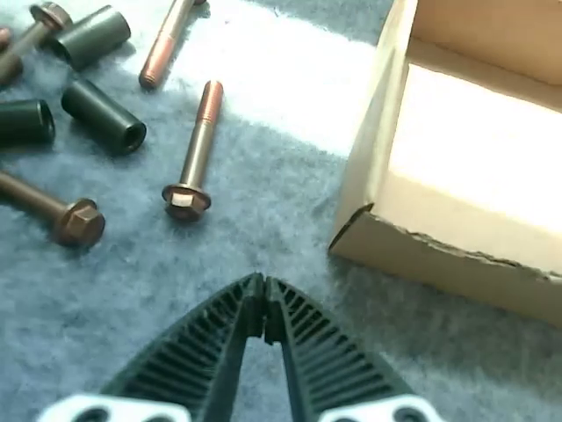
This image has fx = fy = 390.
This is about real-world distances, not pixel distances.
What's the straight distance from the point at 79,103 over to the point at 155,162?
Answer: 0.04 meters
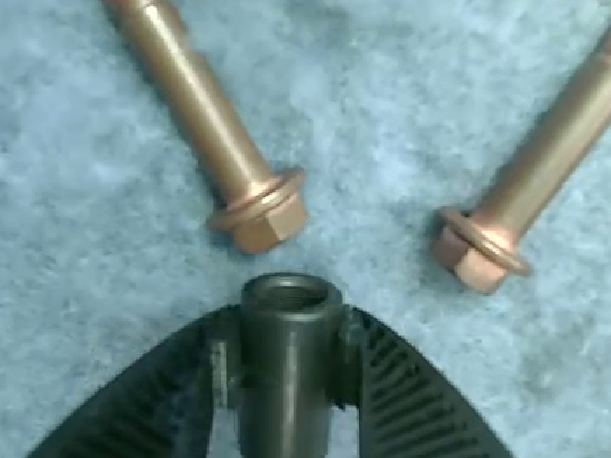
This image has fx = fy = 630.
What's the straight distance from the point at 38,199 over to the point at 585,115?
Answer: 0.10 meters
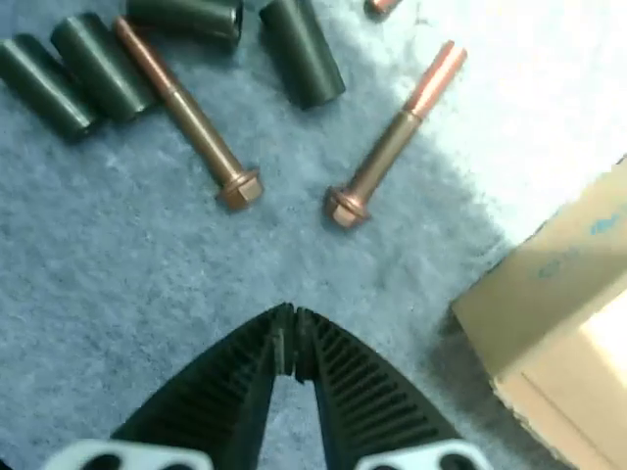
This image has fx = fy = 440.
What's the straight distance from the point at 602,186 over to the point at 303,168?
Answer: 0.11 meters
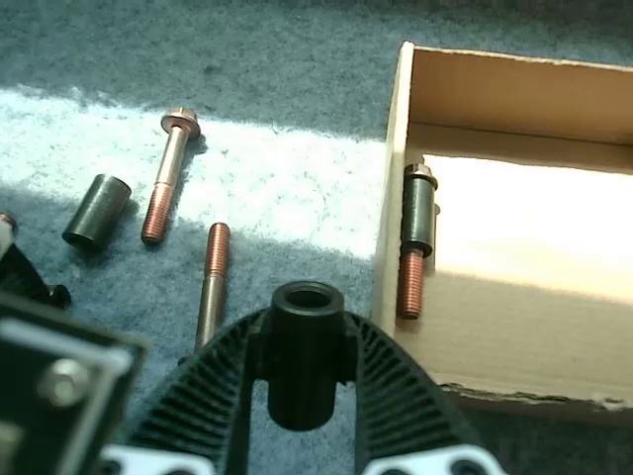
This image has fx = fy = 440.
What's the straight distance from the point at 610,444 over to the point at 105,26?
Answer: 0.35 meters
